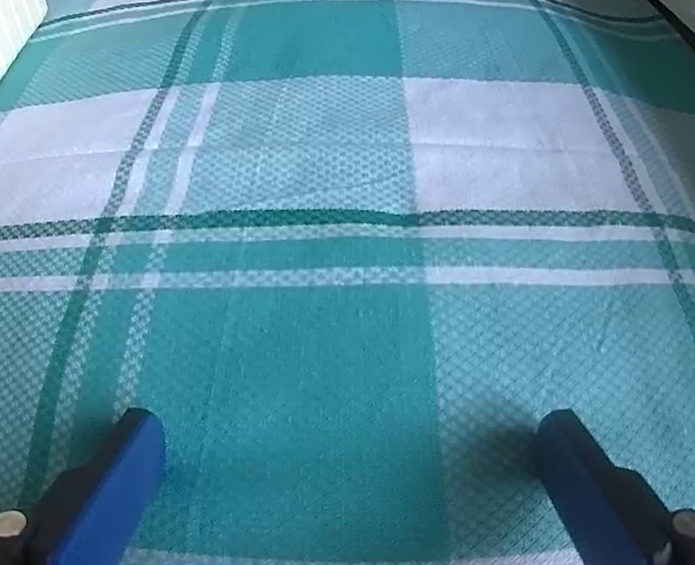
### the depth at the surface at <234, 363>?
12.8 cm

### camera to the surface at <30, 158> distance pls
17.8 cm

### Depth of the surface at <266, 47> from the viewer?
21.8 cm

### Give an estimate of the distance between the surface at <257, 282> and the surface at <374, 158>.
6.0 cm

### Find the depth of the surface at <257, 282>.
14.3 cm

### Work out how far the surface at <69, 193> is from the camera's viewpoint.
16.6 cm

